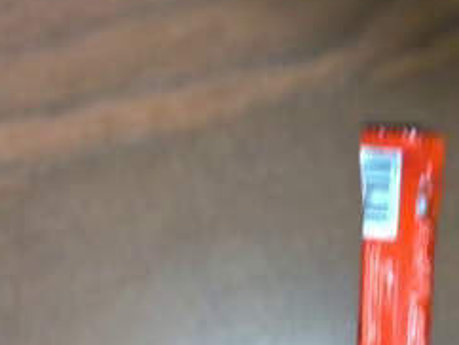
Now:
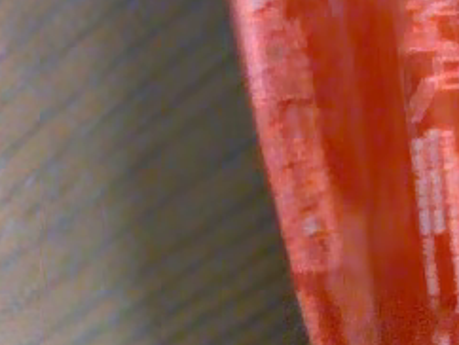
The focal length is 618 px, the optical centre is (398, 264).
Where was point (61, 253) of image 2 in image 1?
[223, 222]
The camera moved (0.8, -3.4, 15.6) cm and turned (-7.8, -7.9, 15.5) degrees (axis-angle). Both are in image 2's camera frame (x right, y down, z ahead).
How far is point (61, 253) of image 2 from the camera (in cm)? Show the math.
In image 1: (223, 222)
Lens distortion: small
Without the rotation = (223, 222) rotated by (7.8, 7.9, -15.5) degrees = (294, 176)
Parallax in x = 294 - 61 = 233 px
Pixels from centre = 294 - 398 = -104 px
Depth = (focal length · move right - pixels from centre · move ahead) / parallax = (618 · 0.8 - (-104) · 15.6) / 233 = (494.4 - (-1622.4)) / 233 = 2116.8 / 233 = 9.1 cm
